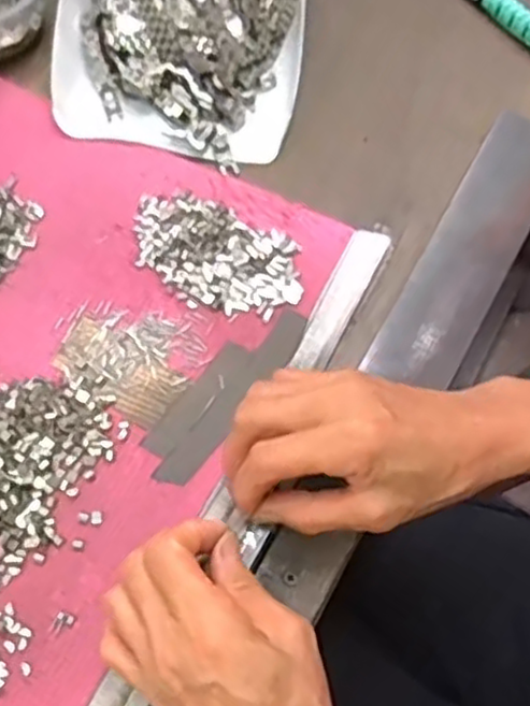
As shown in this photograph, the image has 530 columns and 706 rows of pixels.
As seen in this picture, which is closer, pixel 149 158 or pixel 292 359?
pixel 292 359

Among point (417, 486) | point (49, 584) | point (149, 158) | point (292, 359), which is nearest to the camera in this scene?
point (417, 486)

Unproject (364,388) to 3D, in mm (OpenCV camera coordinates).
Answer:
(45, 17, 345)

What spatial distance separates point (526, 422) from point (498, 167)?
0.194 metres

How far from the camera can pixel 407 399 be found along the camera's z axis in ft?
1.143

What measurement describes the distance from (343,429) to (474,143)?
25.2 cm

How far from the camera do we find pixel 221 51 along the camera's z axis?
0.505 meters

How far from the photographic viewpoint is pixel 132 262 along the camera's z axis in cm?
46.0

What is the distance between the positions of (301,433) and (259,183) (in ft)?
0.712

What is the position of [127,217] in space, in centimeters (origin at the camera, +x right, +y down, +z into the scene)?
(-8.4, -8.0, 47.5)

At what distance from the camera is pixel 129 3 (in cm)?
50.8

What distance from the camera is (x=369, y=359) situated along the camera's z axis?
441 millimetres

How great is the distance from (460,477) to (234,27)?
323 millimetres

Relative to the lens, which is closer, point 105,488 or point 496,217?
point 105,488

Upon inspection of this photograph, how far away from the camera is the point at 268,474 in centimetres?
33.7

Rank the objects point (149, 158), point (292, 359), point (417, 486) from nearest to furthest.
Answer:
1. point (417, 486)
2. point (292, 359)
3. point (149, 158)

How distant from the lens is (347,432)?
0.326 meters

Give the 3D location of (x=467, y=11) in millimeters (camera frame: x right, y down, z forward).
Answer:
(133, -223, 554)

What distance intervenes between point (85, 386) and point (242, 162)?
7.06 inches

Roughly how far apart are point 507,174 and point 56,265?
27.6 centimetres

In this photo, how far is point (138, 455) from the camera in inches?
16.05

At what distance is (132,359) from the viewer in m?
0.431

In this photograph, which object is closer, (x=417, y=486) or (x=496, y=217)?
(x=417, y=486)
